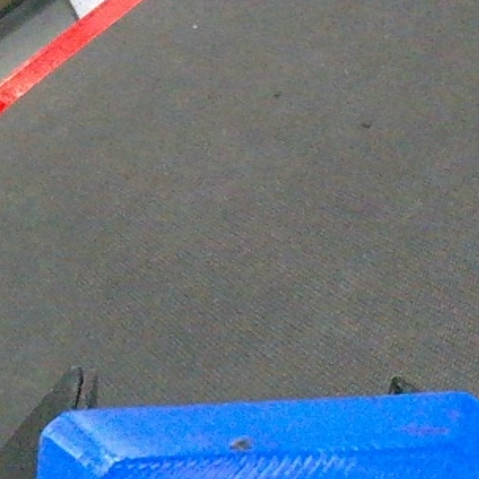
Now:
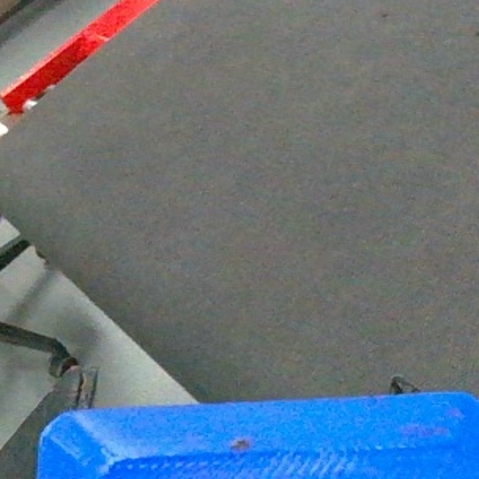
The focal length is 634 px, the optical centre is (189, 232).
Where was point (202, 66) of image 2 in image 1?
[93, 142]
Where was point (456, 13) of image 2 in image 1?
[347, 98]
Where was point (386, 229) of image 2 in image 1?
[237, 358]
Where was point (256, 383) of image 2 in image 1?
out of view
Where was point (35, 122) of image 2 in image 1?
out of view
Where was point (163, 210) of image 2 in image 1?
[29, 311]
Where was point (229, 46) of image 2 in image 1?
[122, 120]
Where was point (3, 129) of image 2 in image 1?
out of view
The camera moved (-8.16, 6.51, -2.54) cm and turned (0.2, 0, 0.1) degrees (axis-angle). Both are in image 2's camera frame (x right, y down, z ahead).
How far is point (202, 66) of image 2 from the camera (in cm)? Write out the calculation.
Match in image 1: (93, 142)
Lens distortion: small
Corrected for the turn = (93, 142) rotated by (-0.2, 0, -0.1) degrees = (93, 144)
Disparity in x = 93 − 202 = -109 px
Pixels from centre = 93 − 189 = -96 px
Depth = (focal length × move right − pixels from centre × move ahead) / disparity = (634 × (-8.16) − (-96) × (-2.54)) / (-109) = (-5173.44 − 243.84) / (-109) = -5417.28 / (-109) = 49.7 cm
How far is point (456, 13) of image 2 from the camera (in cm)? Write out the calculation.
Match in image 1: (347, 98)
Lens distortion: small
Corrected for the turn = (347, 98) rotated by (-0.2, 0, -0.1) degrees = (347, 100)
Disparity in x = 347 − 456 = -109 px
Pixels from centre = 347 − 189 = 158 px
Depth = (focal length × move right − pixels from centre × move ahead) / disparity = (634 × (-8.16) − 158 × (-2.54)) / (-109) = (-5173.44 − (-401.32)) / (-109) = -4772.12 / (-109) = 43.8 cm
